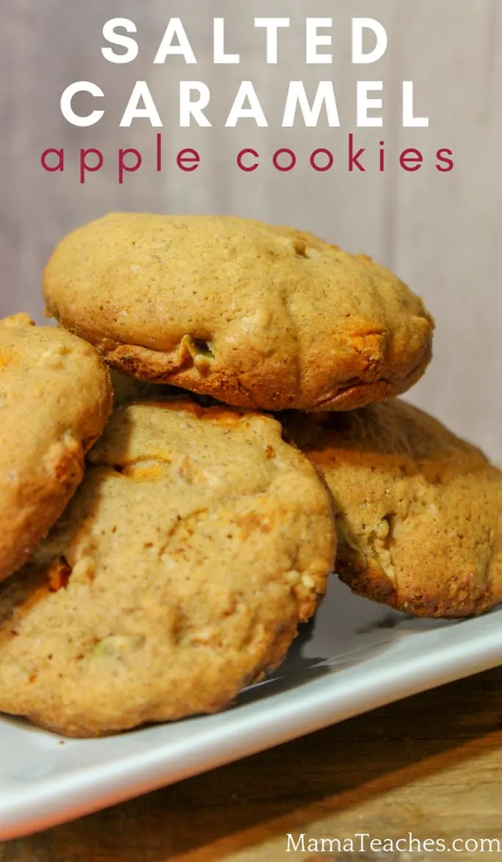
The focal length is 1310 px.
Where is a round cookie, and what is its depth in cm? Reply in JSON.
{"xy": [240, 309], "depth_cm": 22.3}
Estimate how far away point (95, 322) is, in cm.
23.0
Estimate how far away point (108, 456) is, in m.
0.221
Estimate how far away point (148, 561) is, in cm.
20.6
